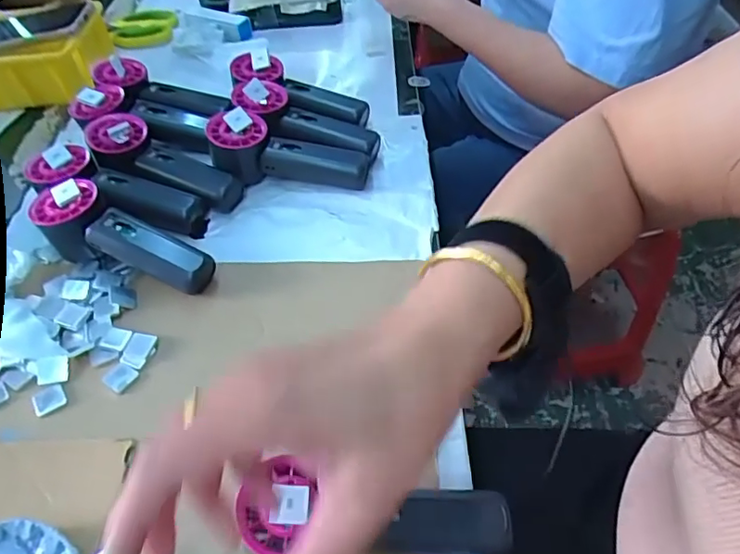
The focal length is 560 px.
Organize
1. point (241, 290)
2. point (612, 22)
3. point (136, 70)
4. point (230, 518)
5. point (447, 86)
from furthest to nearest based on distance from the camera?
point (447, 86) > point (136, 70) > point (612, 22) > point (241, 290) > point (230, 518)

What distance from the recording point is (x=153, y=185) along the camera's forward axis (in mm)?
511

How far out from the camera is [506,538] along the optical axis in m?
0.32

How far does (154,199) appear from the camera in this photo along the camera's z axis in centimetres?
50.7

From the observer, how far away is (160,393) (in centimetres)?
41.0

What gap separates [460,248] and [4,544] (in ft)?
1.06

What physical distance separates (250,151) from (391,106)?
19.9cm

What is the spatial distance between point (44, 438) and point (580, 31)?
59.2 centimetres

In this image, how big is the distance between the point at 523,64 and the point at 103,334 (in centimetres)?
49.3

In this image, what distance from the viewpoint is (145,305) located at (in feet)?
1.52

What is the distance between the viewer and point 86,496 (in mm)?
363

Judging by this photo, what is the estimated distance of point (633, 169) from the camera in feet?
1.04

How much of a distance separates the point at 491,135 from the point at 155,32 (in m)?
0.50

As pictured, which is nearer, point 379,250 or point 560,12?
point 379,250

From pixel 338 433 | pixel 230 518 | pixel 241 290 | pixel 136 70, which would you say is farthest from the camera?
pixel 136 70

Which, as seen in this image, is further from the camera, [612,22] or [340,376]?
[612,22]

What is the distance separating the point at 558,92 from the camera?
59.6 cm

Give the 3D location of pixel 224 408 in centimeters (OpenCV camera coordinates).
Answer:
(-5.6, 5.0, 21.4)

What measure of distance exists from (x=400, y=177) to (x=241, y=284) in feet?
0.65

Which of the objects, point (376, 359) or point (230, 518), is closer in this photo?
point (376, 359)

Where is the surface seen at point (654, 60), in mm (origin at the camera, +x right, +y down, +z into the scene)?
(283, -215, 552)

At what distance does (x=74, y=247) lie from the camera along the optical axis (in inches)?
18.72

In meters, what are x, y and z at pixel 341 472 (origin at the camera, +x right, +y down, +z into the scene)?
(-0.011, 0.073, 0.208)
